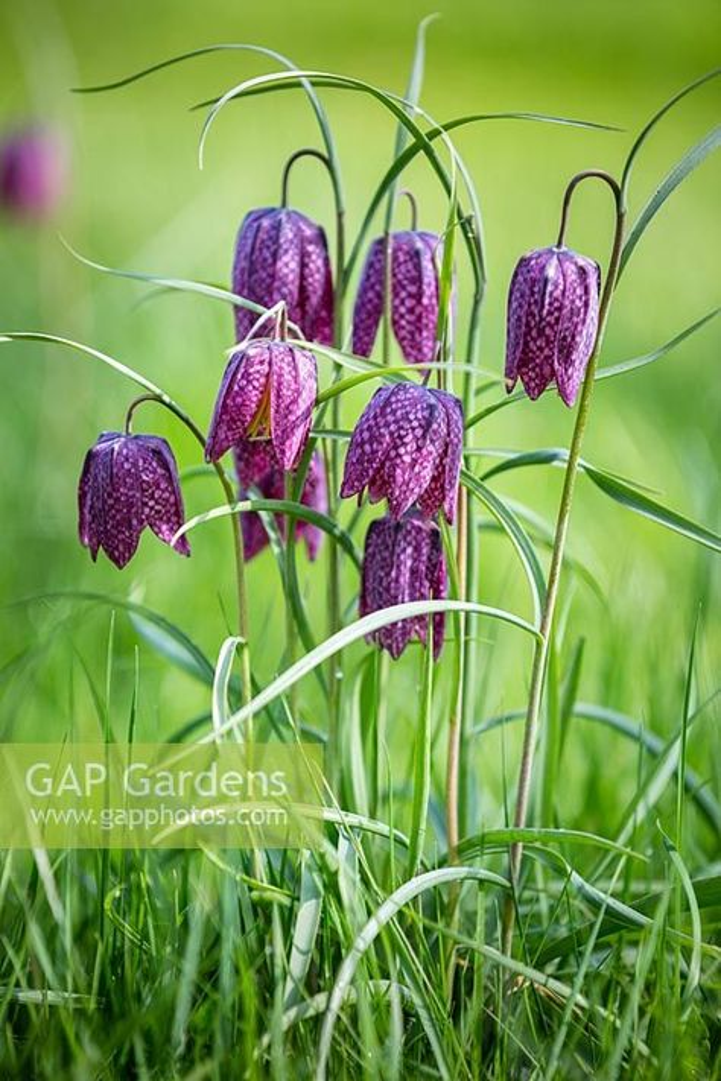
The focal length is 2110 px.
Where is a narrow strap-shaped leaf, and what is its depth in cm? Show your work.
Position in the image: (362, 631)
Edges: (201, 741), (511, 613)
Apparent span = √((511 - 201)² + (741 - 613)²) = 335 px
Real span ≈ 8.6 cm
Depth = focal length × real span / apparent span = 2110 × 8.6 / 335 = 54.2 cm
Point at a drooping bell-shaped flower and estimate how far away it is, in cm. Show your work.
Position in the image: (551, 321)
Edges: (542, 393), (560, 248)
Apparent span = √((560 - 542)² + (393 - 248)²) = 146 px
Real span ≈ 3.9 cm
Depth = focal length × real span / apparent span = 2110 × 3.9 / 146 = 56.4 cm
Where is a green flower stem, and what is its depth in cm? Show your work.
Position in the image: (559, 546)
Edges: (504, 947), (607, 175)
Apparent span = √((607 - 504)² + (947 - 175)²) = 779 px
Real span ≈ 21.5 cm
Depth = focal length × real span / apparent span = 2110 × 21.5 / 779 = 58.2 cm
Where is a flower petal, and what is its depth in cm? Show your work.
Position in the image: (414, 294)
Edges: (412, 233), (417, 362)
Apparent span = √((417 - 412)² + (362 - 233)²) = 129 px
Real span ≈ 3.8 cm
Depth = focal length × real span / apparent span = 2110 × 3.8 / 129 = 62.2 cm
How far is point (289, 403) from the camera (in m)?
0.56
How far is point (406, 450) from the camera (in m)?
0.56
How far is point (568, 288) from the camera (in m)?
0.57
